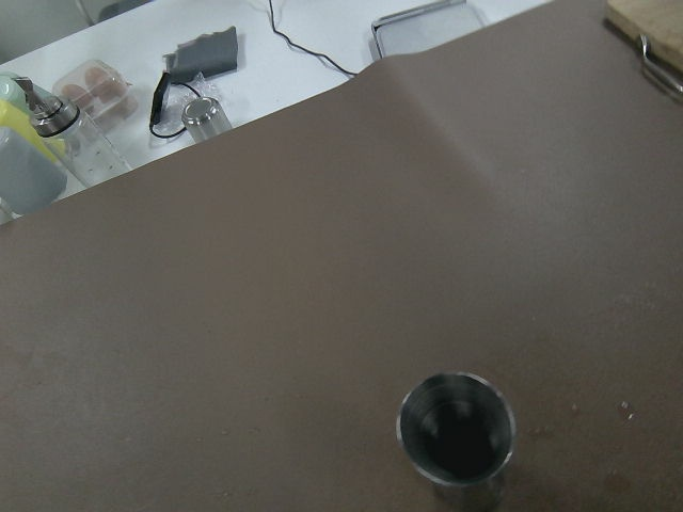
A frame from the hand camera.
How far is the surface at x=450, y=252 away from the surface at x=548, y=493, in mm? 179 mm
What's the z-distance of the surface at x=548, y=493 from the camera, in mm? 283 mm
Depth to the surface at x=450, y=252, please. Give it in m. 0.390 m
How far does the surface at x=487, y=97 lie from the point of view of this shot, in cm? 47.7 cm
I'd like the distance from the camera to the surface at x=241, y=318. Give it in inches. 15.9 in
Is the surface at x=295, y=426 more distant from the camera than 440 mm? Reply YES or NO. NO
